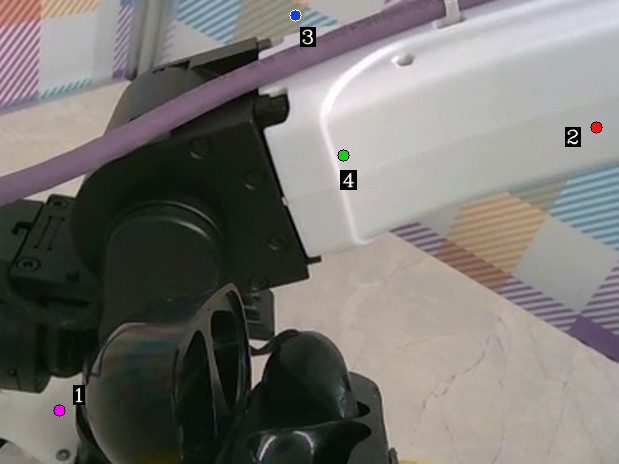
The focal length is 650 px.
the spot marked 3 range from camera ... 778 millimetres
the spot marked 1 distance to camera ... 298 millimetres
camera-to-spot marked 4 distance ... 183 millimetres
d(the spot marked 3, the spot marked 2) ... 641 millimetres
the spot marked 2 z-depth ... 186 millimetres
